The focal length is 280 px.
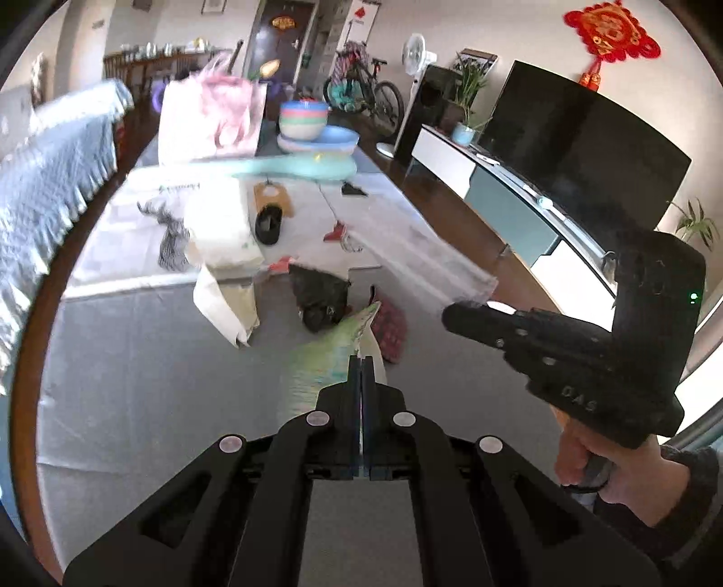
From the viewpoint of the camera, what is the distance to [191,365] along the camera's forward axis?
21.1cm

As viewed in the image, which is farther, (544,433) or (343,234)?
(343,234)

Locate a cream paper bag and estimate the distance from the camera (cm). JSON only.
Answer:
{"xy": [226, 307], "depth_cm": 22.6}

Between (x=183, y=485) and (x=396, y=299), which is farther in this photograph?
(x=396, y=299)

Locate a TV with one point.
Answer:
[583,149]

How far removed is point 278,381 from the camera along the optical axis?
0.753 ft

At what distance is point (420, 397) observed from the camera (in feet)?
0.844

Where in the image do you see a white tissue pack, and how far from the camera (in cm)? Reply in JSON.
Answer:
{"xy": [222, 226], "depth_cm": 32.4}

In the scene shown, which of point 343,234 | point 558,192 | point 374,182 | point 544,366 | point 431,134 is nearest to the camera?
point 544,366

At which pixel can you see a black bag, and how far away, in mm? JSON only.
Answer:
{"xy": [321, 294], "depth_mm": 257}

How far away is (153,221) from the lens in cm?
31.7

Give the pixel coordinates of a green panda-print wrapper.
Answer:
(323,361)

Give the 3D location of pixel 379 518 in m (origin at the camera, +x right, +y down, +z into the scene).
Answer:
(0.014, 0.178, 0.167)

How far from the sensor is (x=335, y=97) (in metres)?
2.828

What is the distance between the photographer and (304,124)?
1.724 feet

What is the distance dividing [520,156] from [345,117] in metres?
2.455

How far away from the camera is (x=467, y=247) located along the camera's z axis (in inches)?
54.08

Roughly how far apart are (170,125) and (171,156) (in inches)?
2.65

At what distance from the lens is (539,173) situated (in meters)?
1.083

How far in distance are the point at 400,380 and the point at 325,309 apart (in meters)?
0.102

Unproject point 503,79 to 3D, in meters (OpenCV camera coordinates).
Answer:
(0.929, -1.417, 1.240)
